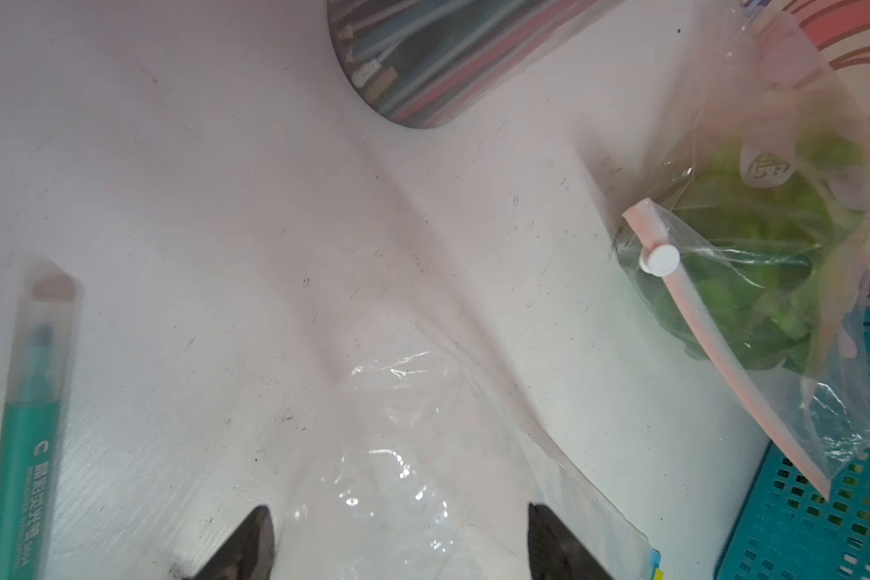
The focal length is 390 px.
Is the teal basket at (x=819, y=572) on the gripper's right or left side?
Confirmed: right.
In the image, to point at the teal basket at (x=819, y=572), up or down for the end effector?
Move down in the image.
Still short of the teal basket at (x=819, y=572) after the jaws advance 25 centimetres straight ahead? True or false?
false
